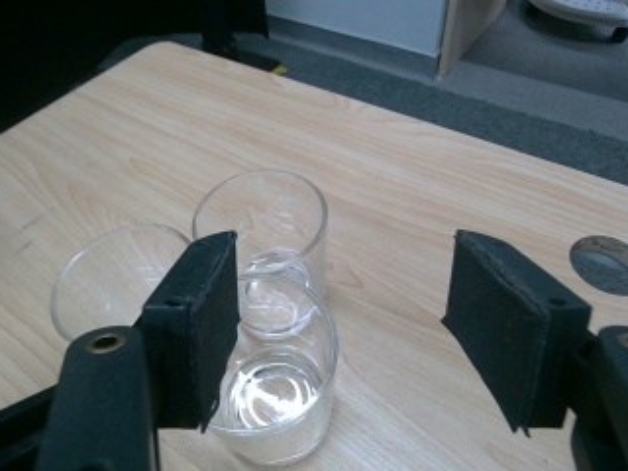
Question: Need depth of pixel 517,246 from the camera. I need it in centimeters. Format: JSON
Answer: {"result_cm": 30.6}

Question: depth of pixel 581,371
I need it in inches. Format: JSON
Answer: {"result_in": 2.7}

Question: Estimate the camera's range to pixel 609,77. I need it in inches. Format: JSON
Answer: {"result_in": 55.9}

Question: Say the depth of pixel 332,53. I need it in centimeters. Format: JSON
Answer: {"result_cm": 165.1}

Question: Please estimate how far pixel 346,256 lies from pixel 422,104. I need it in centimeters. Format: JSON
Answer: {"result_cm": 123.0}

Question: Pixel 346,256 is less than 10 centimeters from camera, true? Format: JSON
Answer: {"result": false}

